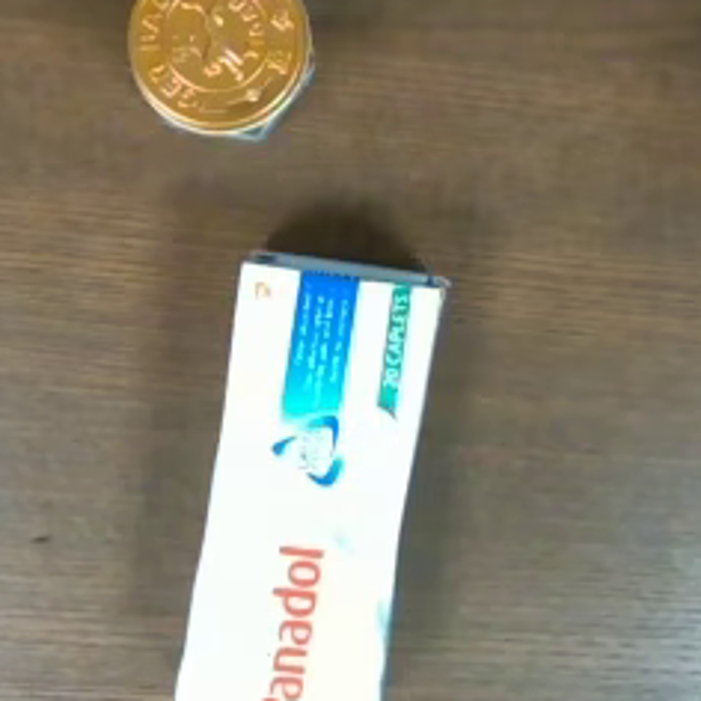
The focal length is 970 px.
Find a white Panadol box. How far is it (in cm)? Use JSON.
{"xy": [331, 349], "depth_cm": 22.7}
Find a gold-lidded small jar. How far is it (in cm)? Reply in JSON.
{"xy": [218, 19], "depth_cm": 20.8}
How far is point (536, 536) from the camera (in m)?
0.27
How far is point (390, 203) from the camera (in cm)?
26.1
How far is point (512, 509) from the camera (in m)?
0.27
